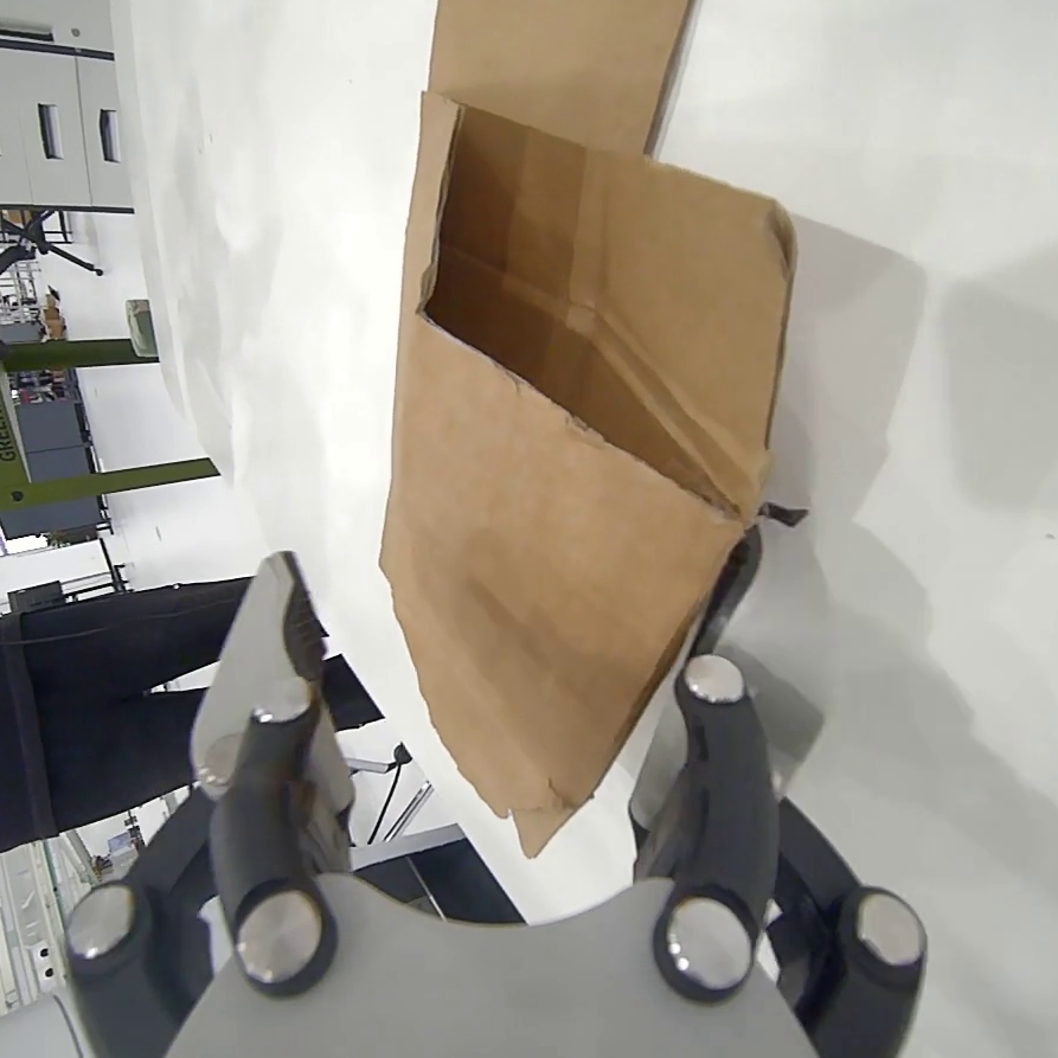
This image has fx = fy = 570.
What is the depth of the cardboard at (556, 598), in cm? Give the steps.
True size ≈ 16.6 cm
Opposite edges: (526, 850), (612, 151)
Size in pixels = √((612 − 526)² + (850 − 151)²) = 704 px
Depth = focal length × true size ÷ size in pixels = 570 × 16.6 ÷ 704 = 13.4 cm
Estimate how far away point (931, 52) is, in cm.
7.2
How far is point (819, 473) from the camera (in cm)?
10.4
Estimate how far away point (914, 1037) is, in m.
0.119
